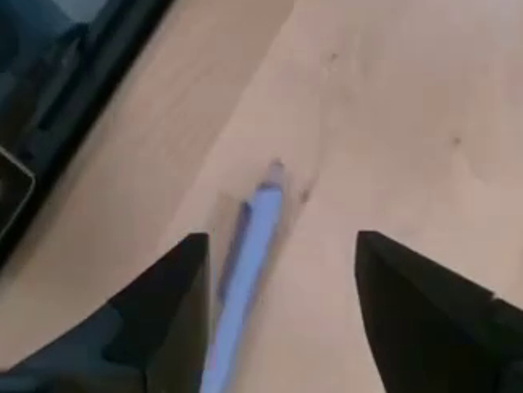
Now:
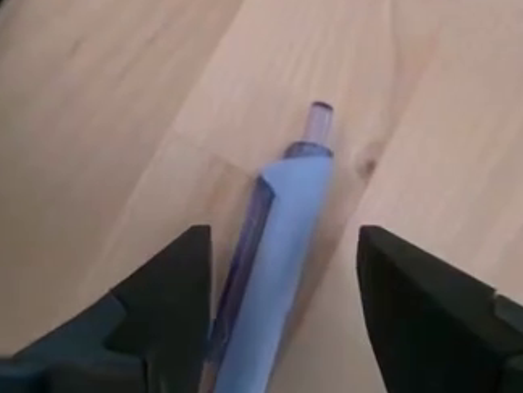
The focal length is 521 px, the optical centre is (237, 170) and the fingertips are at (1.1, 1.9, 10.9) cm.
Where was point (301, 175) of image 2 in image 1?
[266, 201]
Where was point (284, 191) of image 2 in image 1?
[255, 209]
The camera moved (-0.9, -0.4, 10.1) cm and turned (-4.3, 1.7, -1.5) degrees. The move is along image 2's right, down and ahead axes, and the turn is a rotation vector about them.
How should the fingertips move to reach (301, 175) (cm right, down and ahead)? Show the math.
In image 1: (266, 201)
Lens distortion: small
Corrected for the turn = (266, 201) rotated by (4.3, -1.7, 1.5) degrees = (250, 162)
Shift in x = 250 - 301 = -51 px
Pixels from centre = 250 - 237 = 13 px
Depth = (focal length * move right - pixels from centre * move ahead) / shift = (521 * (-0.9) - 13 * 10.1) / (-51) = (-468.9 - 131.3) / (-51) = -600.2 / (-51) = 11.8 cm
Right of the camera = (x - centre x) * depth / focal length = (301 - 237) * 11.8 / 521 = 1.4 cm
Down from the camera = (y - centre y) * depth / focal length = (175 - 170) * 11.8 / 521 = 0.1 cm
Offset = (right, down, depth) - fingertips = (1.4, 0.1, 11.8) - (1.1, 1.9, 10.9) = (0.3, -1.8, 0.9) cm
Between the fingers? maybe
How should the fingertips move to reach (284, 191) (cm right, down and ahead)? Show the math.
In image 1: (255, 209)
Lens distortion: small
Corrected for the turn = (255, 209) rotated by (4.3, -1.7, 1.5) degrees = (239, 170)
Shift in x = 239 - 284 = -45 px
Pixels from centre = 239 - 237 = 2 px
Depth = (focal length * move right - pixels from centre * move ahead) / shift = (521 * (-0.9) - 2 * 10.1) / (-45) = (-468.9 - 20.2) / (-45) = -489.1 / (-45) = 10.9 cm
Right of the camera = (x - centre x) * depth / focal length = (284 - 237) * 10.9 / 521 = 1.0 cm
Down from the camera = (y - centre y) * depth / focal length = (191 - 170) * 10.9 / 521 = 0.4 cm
Offset = (right, down, depth) - fingertips = (1.0, 0.4, 10.9) - (1.1, 1.9, 10.9) = (-0.1, -1.5, 0.0) cm
Between the fingers? maybe
